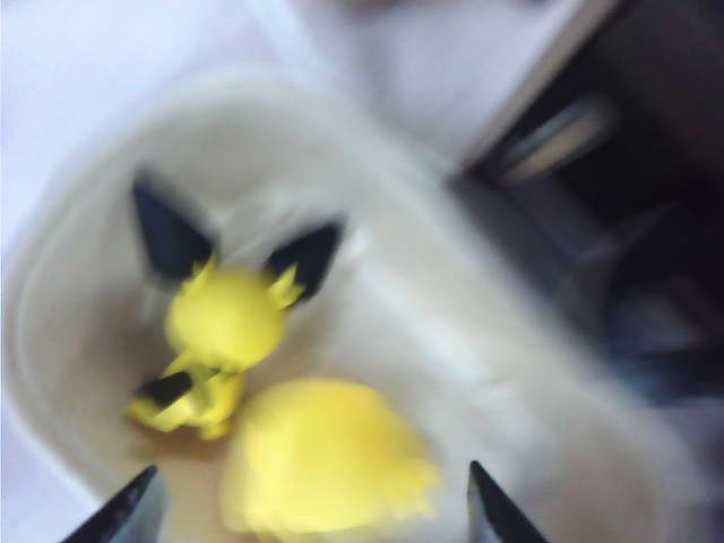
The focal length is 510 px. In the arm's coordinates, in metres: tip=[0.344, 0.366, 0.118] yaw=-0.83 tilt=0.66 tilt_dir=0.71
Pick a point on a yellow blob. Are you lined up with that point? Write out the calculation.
Yellow blob: at (322, 458)
Where the gripper would land if it went straight down: (334, 424)
Error right in the image: about -0.002 m
Error up in the image: about -0.009 m
Image right, in the arm's axes = (cos(yaw), sin(yaw)) = (cos(-0.83), sin(-0.83)) = (0.675, -0.738)
Image up, in the arm's axes = (-sin(yaw), cos(yaw)) = (0.738, 0.675)
Move = error right * image right + error up * image up = -0.002 * (0.675, -0.738) + (-0.009) * (0.738, 0.675) = (-0.008, -0.005) m
New position = tip + move = (0.344, 0.366) + (-0.008, -0.005) = (0.336, 0.361) m
Length of the move = sqrt((-0.008)^2 + (-0.005)^2) = 0.009 m
Lined up (within 0.02 m)? 0.009 < 0.02, so yes
